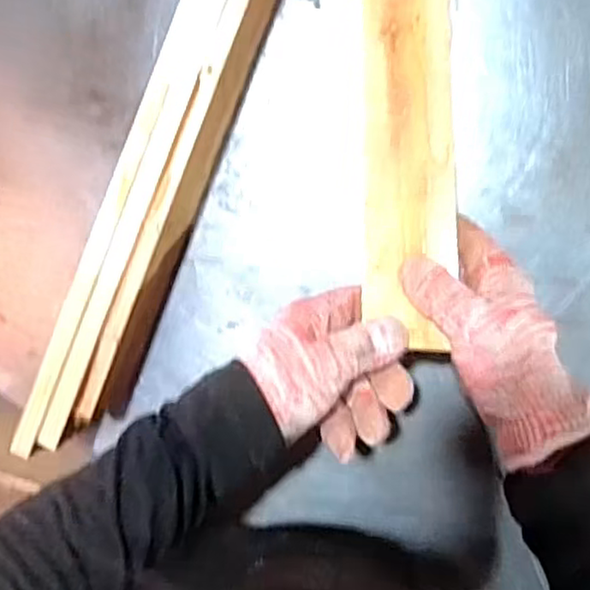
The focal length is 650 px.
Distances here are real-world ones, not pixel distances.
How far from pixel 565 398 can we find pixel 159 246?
280 mm

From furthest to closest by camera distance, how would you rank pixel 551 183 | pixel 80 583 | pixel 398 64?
pixel 551 183, pixel 398 64, pixel 80 583

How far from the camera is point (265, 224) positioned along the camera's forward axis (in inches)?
19.98

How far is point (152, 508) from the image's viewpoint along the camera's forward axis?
0.358 m

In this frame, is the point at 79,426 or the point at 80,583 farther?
the point at 79,426

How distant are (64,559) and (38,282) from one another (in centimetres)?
25.8

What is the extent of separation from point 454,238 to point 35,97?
343mm

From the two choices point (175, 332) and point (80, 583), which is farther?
point (175, 332)

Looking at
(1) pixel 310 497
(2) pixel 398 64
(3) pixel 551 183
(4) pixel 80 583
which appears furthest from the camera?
(1) pixel 310 497

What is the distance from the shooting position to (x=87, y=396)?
47.6 centimetres

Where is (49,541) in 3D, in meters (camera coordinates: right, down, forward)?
(-0.114, 0.113, 0.340)

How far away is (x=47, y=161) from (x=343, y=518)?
1.159ft

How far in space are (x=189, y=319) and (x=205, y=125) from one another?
0.500 ft

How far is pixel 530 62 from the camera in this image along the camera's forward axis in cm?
45.6

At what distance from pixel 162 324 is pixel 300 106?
0.200 metres

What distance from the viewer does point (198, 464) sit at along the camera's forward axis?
0.364 metres

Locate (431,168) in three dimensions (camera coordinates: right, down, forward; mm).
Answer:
(85, -79, 394)

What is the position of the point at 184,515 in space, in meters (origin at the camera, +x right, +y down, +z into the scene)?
(-0.056, 0.114, 0.372)

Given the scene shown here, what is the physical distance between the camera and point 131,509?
353 mm

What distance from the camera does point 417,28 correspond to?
403 mm

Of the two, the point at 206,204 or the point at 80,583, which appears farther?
the point at 206,204

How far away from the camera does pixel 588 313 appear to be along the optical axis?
1.539ft

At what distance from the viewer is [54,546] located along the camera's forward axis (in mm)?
340
